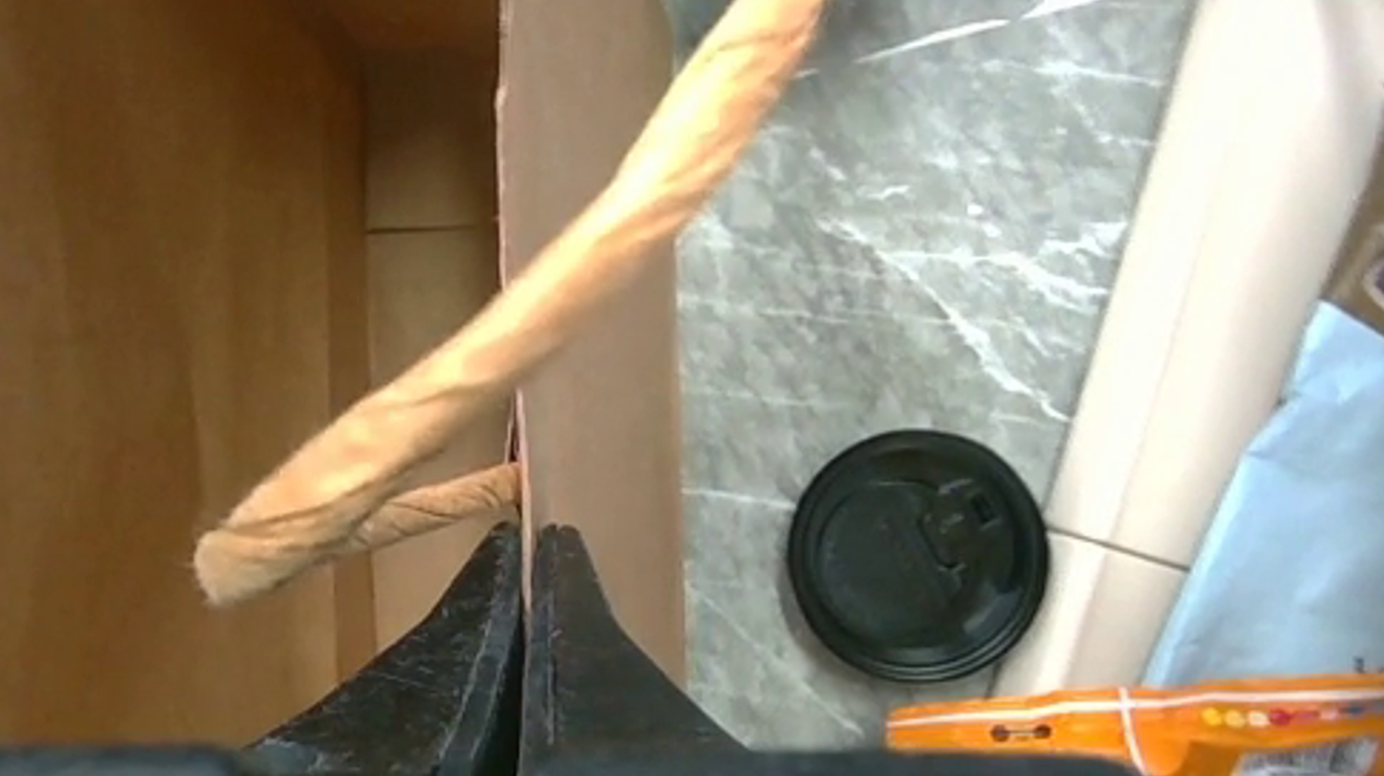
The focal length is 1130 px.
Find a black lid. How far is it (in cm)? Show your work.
Pixel: (917, 543)
Endpoints: (789, 556), (1045, 556)
Size in pixels = 1045 − 789 = 256 px
Physical size ≈ 9.1 cm
Distance = focal length × physical size / size in pixels = 1130 × 9.1 / 256 = 40.2 cm
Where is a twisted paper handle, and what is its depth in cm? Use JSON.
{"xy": [315, 509], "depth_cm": 10.3}
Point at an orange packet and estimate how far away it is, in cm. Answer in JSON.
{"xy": [1274, 771], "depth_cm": 36.0}
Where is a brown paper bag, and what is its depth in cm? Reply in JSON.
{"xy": [87, 47], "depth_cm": 21.2}
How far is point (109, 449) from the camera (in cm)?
21.4
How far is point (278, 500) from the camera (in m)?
0.103
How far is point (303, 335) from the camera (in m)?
0.314
